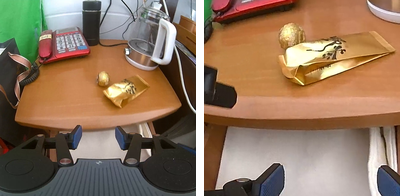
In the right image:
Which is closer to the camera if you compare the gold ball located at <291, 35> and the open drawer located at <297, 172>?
The gold ball, by the look of it.
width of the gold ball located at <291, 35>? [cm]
It's about 3.5 centimeters across.
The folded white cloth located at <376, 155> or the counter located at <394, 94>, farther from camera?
The folded white cloth sits farther back.
